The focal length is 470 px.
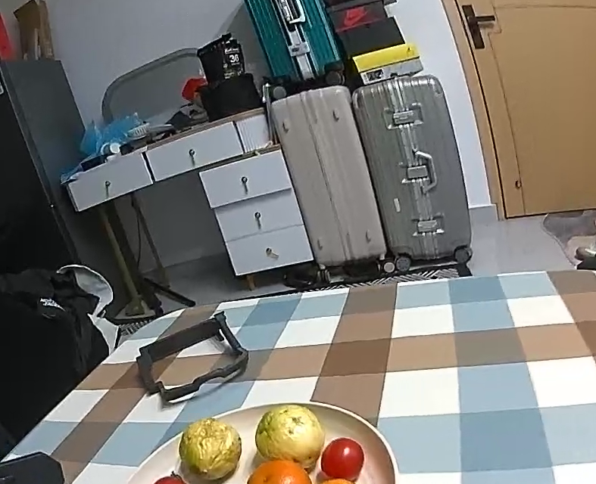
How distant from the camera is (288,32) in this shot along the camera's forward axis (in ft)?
5.498

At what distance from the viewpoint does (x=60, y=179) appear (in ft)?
6.537

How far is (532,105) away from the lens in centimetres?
202.7

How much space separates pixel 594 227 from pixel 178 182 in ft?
6.623

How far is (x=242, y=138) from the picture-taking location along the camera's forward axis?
5.979 feet

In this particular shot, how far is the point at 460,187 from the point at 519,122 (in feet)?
2.335

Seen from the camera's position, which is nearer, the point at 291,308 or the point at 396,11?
the point at 291,308

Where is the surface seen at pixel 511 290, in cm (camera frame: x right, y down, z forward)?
(25.0, 4.3, 50.4)

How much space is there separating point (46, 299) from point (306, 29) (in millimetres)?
1352

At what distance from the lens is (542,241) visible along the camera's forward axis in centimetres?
185.0

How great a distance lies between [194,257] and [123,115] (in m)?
0.862

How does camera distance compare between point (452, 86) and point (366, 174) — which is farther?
point (452, 86)

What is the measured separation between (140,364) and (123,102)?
209.1 centimetres

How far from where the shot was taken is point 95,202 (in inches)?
75.48

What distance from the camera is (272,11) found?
166.6 cm

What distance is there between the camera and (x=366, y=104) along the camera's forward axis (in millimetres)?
1687

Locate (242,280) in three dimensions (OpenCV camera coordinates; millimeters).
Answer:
(-255, 180, 2147)

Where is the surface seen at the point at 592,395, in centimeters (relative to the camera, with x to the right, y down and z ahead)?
(23.9, 10.2, 30.2)

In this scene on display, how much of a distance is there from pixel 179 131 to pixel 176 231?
0.613m

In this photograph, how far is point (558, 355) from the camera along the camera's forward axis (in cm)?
36.4

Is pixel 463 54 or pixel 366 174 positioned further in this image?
pixel 463 54

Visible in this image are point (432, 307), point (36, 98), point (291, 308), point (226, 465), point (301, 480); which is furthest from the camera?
point (36, 98)

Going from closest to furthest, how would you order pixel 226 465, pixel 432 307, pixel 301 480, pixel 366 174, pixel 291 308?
pixel 301 480 → pixel 226 465 → pixel 432 307 → pixel 291 308 → pixel 366 174
